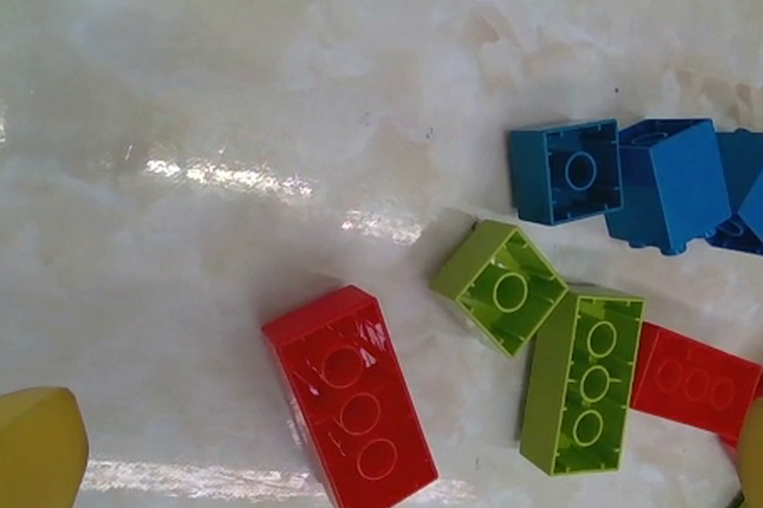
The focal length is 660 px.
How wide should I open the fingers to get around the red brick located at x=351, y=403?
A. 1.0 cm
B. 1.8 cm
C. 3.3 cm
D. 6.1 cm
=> C.
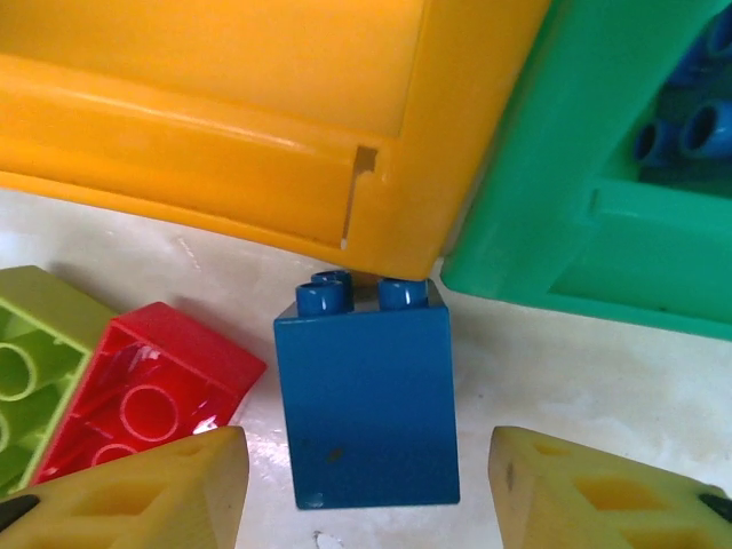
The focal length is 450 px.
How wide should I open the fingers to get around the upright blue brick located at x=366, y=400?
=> 3.1 cm
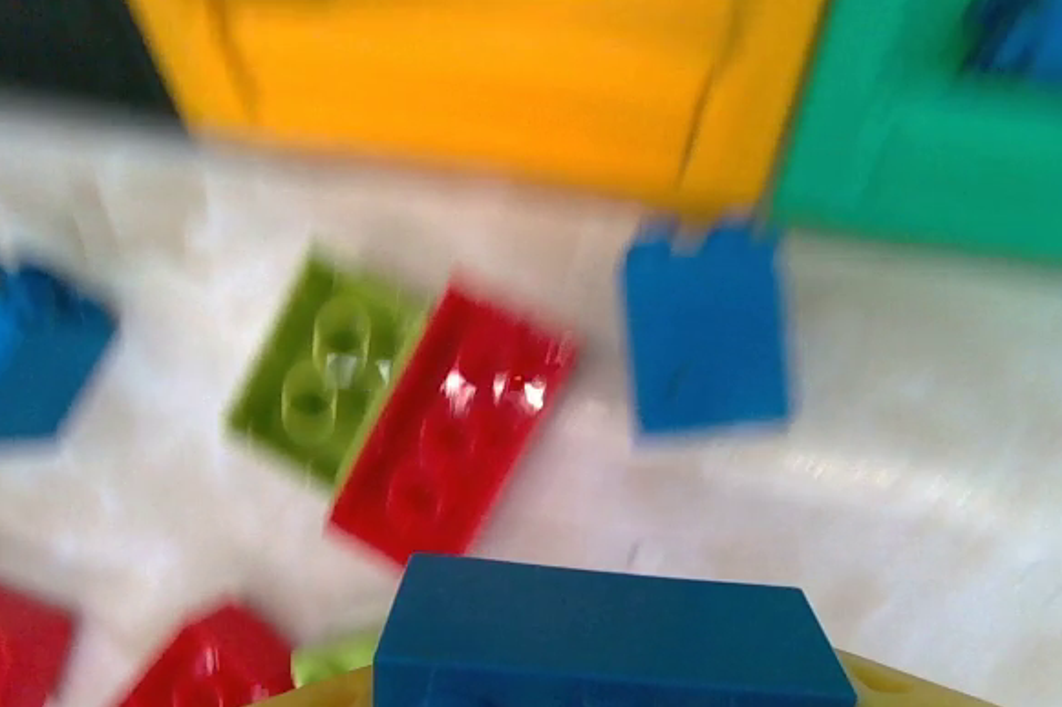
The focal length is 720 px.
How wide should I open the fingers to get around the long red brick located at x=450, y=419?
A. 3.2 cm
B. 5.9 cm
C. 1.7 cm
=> A.
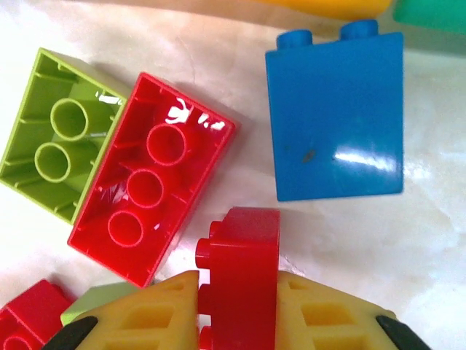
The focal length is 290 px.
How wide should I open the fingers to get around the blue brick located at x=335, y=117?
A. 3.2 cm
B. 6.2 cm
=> A.
